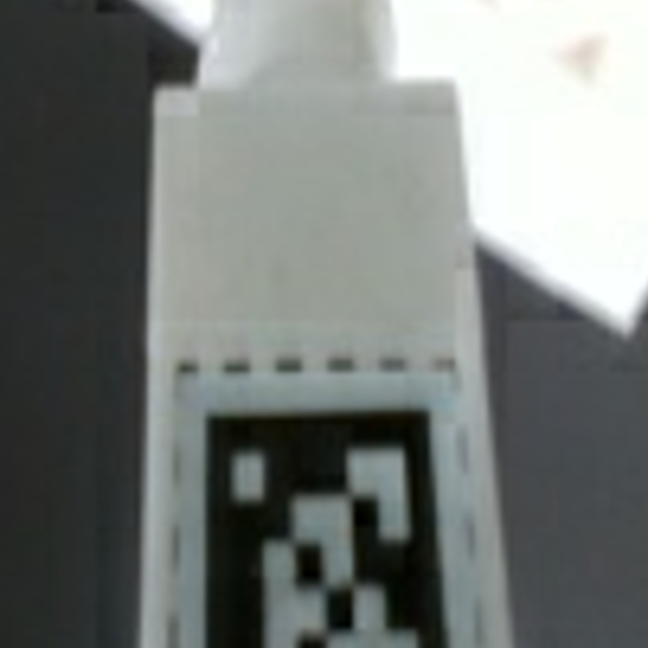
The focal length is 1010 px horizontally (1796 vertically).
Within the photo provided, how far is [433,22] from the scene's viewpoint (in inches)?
8.62

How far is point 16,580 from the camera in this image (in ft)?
1.108

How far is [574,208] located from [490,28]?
0.114 ft

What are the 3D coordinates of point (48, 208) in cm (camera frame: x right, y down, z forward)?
(-7.6, -1.8, 27.8)

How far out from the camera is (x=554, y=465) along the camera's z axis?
308mm

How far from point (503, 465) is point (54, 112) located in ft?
0.471

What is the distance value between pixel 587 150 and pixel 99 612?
0.191 metres

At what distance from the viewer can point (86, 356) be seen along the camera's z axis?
298 millimetres

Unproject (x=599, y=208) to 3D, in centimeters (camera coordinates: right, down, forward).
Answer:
(6.3, -1.5, 23.7)

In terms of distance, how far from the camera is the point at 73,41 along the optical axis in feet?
0.846

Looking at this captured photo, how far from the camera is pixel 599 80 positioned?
0.225 m

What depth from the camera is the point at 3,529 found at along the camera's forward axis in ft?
1.077

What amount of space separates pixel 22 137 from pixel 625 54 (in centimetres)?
15.2

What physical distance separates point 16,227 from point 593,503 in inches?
6.97

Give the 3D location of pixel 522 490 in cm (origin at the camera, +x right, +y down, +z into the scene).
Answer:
(6.0, 2.9, 31.2)

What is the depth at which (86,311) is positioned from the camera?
0.957ft

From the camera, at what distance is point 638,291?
9.71 inches

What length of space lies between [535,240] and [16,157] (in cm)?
13.7
